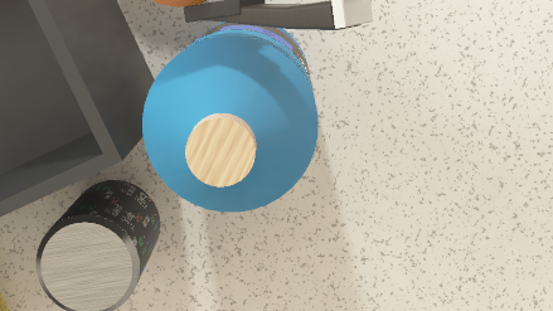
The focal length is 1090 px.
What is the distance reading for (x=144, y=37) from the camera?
2.522 feet

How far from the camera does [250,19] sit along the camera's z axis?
1.599 feet

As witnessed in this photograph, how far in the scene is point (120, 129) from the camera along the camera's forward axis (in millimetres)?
589

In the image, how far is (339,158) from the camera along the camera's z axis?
78.2cm

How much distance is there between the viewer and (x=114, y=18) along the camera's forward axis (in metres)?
0.722

